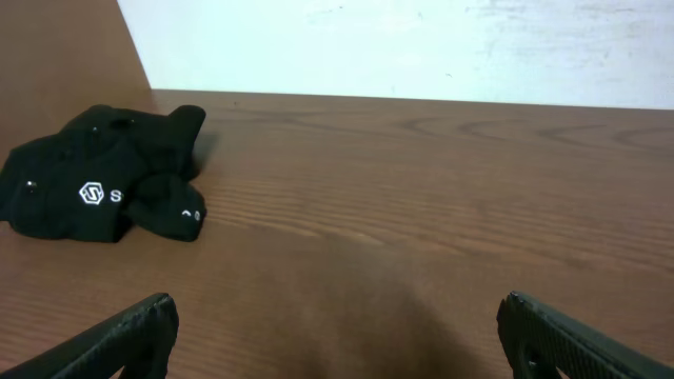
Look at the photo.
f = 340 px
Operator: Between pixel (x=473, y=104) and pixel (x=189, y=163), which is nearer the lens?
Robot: Pixel (x=189, y=163).
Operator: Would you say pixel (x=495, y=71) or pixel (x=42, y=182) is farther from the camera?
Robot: Pixel (x=495, y=71).
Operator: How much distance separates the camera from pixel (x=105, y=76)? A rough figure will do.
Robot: About 598 millimetres.
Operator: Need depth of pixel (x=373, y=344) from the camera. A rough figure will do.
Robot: About 247 millimetres.
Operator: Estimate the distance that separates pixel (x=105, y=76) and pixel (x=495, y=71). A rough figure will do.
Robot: About 662 millimetres.
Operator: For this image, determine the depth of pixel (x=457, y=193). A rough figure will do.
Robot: About 381 millimetres.
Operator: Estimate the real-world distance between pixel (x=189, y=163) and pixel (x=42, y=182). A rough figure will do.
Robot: About 141 millimetres.
